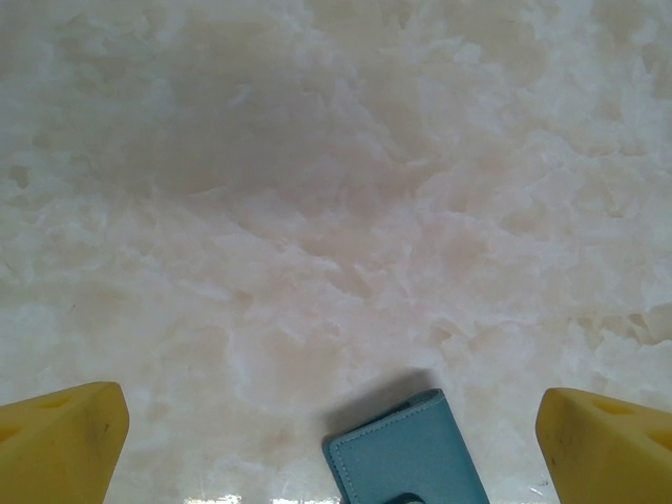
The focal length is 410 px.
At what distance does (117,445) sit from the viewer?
9.1cm

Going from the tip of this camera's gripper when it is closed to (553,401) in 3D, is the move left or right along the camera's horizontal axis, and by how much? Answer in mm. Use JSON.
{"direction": "right", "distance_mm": 48}

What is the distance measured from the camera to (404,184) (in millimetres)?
259

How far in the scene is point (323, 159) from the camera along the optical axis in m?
0.255

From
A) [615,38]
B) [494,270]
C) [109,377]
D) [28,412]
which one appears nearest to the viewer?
[28,412]

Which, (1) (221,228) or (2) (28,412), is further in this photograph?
(1) (221,228)

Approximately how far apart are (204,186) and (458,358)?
185 mm

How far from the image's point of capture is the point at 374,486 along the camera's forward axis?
0.220 metres

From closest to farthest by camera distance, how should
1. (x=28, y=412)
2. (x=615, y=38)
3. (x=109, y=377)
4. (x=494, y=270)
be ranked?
(x=28, y=412) < (x=109, y=377) < (x=494, y=270) < (x=615, y=38)

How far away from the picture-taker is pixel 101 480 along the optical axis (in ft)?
0.280

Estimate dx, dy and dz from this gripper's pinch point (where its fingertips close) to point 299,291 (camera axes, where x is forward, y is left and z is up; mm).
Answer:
(151, 18, 13)

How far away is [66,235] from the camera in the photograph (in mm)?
233

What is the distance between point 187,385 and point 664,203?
33.0cm

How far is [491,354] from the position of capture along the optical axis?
25.4 centimetres

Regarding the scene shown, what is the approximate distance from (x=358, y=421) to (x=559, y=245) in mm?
170

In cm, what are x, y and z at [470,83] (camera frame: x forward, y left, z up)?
(27.1, -9.4, 11.4)

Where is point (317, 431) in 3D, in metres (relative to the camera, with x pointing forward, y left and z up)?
(0.237, 0.007, -0.101)

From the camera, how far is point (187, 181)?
9.62 inches

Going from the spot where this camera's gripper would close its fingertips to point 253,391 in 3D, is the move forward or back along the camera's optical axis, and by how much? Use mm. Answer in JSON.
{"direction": "forward", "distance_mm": 142}

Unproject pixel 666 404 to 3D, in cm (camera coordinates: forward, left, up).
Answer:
(26.3, -21.7, -9.6)

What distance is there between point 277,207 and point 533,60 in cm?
20.1

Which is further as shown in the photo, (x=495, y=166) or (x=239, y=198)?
(x=495, y=166)

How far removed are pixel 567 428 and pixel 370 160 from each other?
0.200m

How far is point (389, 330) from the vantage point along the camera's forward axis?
24.8cm

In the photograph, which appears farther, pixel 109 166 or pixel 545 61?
pixel 545 61

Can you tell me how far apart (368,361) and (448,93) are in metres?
0.179

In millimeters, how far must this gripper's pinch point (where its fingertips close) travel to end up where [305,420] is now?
156
